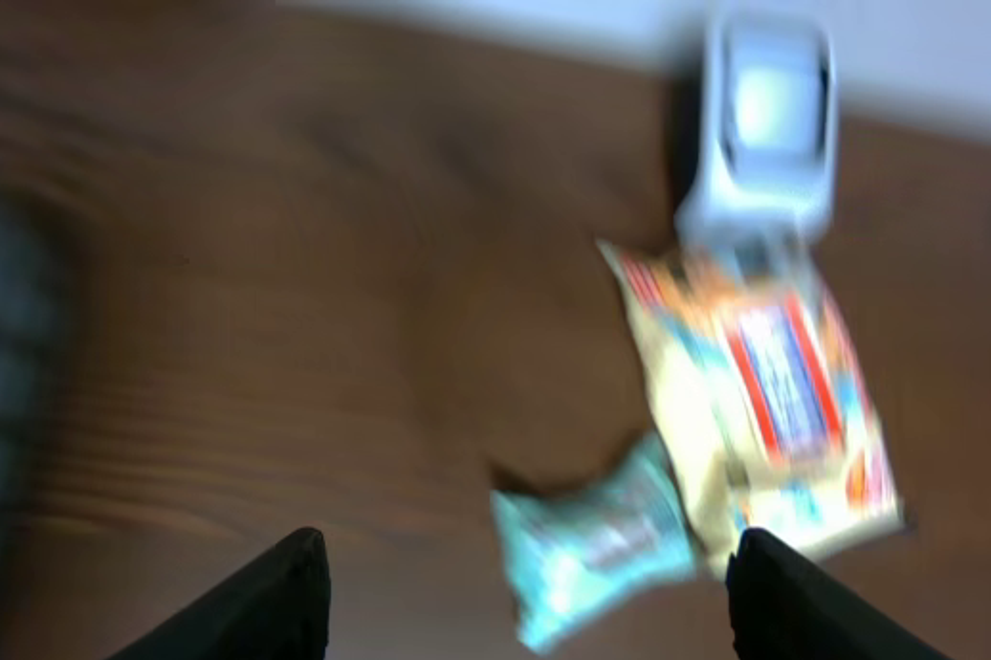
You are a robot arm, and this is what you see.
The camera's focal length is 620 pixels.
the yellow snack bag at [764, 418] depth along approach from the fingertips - 23.0 centimeters
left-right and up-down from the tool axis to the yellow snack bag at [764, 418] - 13.7 centimeters right, then 12.1 centimeters down
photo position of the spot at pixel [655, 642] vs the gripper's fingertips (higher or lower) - lower
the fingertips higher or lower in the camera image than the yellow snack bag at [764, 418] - lower
